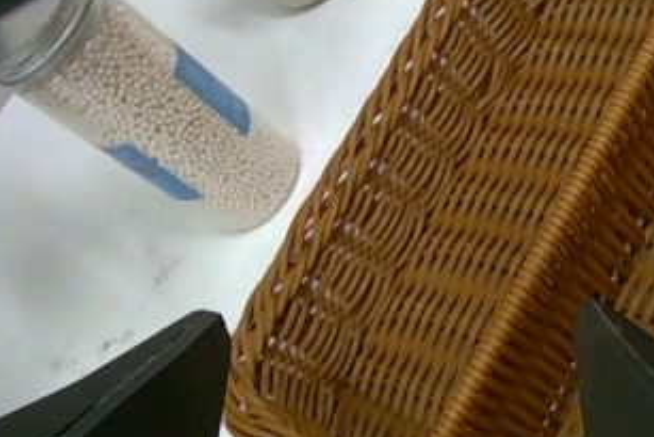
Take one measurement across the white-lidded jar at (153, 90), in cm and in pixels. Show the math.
Real span ≈ 5.9 cm
Edge pixels: (104, 152), (184, 53)
Span in pixels = √((184 − 104)² + (152 − 53)²) = 127 px
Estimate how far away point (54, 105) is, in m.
0.36
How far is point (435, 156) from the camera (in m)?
0.36
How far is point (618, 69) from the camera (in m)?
0.35
